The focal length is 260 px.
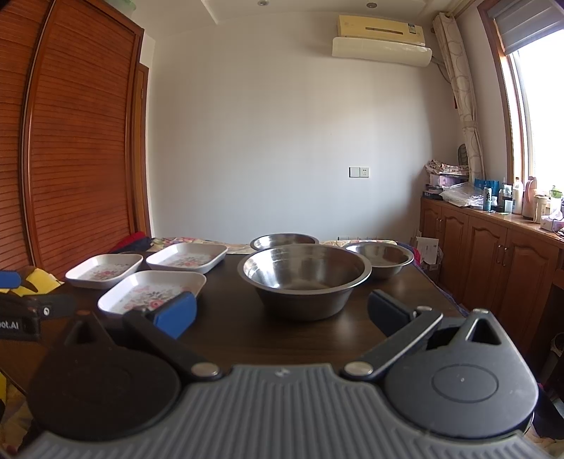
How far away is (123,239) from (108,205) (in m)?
0.213

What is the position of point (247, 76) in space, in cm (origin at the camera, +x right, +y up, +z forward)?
(-33.4, 139.1, 203.5)

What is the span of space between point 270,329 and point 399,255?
0.921 feet

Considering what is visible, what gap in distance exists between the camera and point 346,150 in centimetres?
212.1

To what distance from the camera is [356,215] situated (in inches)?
87.69

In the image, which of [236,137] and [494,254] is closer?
[494,254]

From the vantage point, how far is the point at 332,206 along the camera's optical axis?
87.82 inches

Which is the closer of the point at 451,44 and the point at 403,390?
the point at 403,390

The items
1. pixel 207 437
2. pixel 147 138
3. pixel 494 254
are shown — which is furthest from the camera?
pixel 147 138

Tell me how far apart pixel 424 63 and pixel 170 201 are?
9.016ft

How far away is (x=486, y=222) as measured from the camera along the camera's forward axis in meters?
1.180

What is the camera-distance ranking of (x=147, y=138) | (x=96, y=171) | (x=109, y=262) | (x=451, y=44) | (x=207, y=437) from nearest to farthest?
(x=207, y=437) → (x=109, y=262) → (x=96, y=171) → (x=451, y=44) → (x=147, y=138)

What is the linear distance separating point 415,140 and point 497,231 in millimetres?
1262

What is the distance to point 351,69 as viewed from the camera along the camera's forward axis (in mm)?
1952

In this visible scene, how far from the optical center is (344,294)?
296 millimetres

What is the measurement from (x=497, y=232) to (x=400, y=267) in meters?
1.205

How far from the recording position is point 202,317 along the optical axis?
32.1cm

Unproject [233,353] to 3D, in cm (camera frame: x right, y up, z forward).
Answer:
(-5.4, -12.8, 25.1)

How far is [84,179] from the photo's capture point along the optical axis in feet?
3.044

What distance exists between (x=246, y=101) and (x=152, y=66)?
1189 millimetres

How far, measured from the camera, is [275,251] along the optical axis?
40.9 centimetres

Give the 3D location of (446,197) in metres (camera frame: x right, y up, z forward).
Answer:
(1.226, 0.257, 1.699)

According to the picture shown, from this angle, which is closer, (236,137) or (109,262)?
(109,262)
